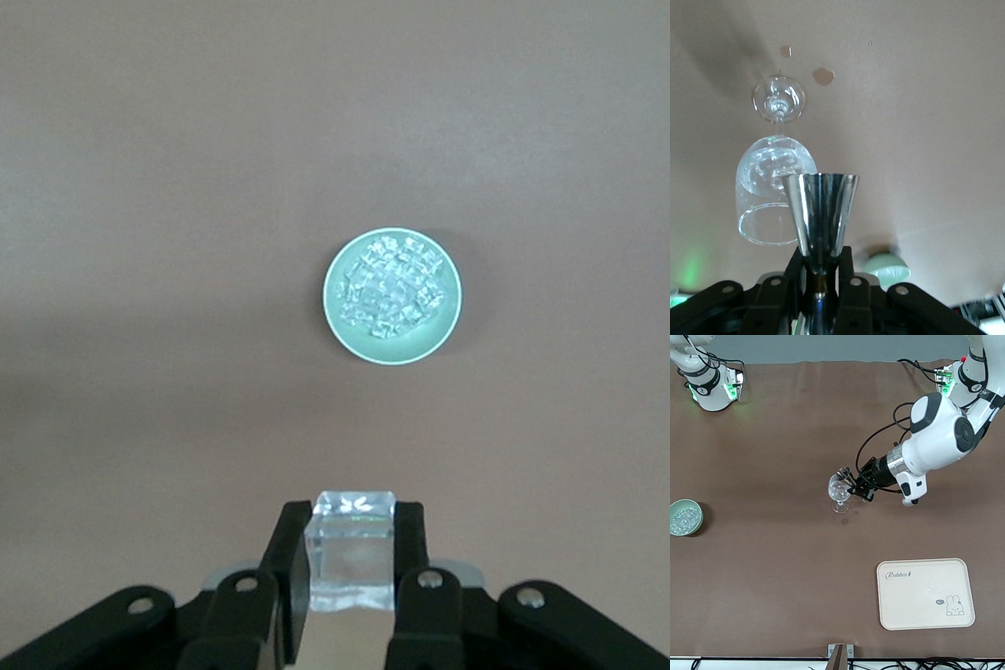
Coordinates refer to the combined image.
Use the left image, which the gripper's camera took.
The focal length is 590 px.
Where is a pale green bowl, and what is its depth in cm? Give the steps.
Pixel: (338, 325)
Edge pixels: (323, 297), (462, 297)
Size in pixels = 462 − 323 = 139 px
Actual size ≈ 13.8 cm
Depth = focal length × actual size ÷ size in pixels = 590 × 13.8 ÷ 139 = 58.6 cm
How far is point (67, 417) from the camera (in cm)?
64.9
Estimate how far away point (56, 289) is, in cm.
62.4
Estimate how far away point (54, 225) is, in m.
0.611
